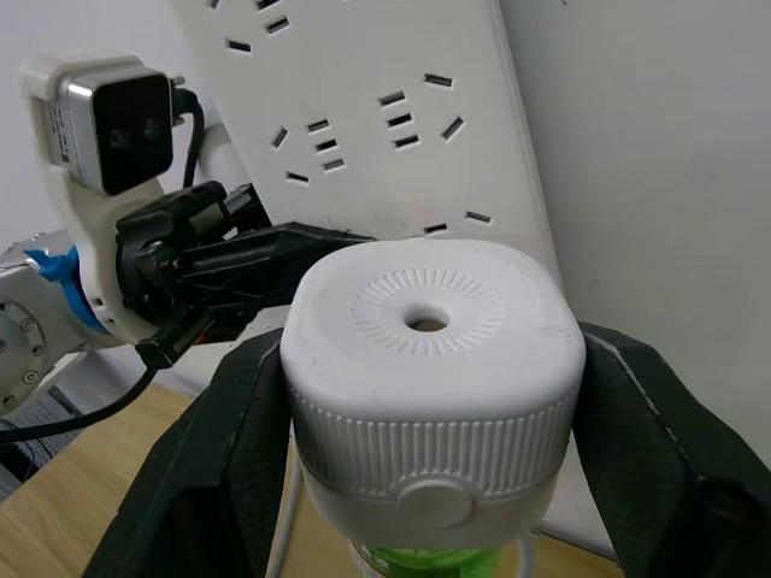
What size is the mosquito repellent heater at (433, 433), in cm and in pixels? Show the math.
Physical size ~ 6.9 cm
Opposite edges: (429, 238), (437, 551)
Size in pixels = sqrt((437 - 429)**2 + (551 - 238)**2) = 313 px
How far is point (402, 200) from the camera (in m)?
0.153
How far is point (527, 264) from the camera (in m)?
0.107
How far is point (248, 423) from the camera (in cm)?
6.8
